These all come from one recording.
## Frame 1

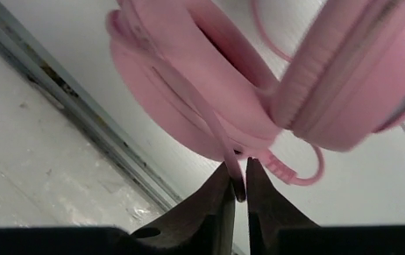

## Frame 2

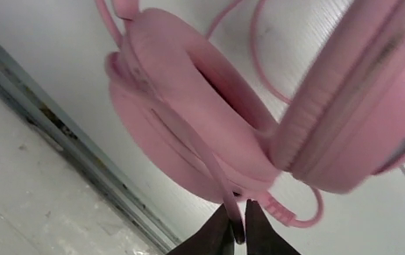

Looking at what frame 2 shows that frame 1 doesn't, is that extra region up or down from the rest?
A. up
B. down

A

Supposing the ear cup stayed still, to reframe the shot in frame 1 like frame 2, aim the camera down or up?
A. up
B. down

A

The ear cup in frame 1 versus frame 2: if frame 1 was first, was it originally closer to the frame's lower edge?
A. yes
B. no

B

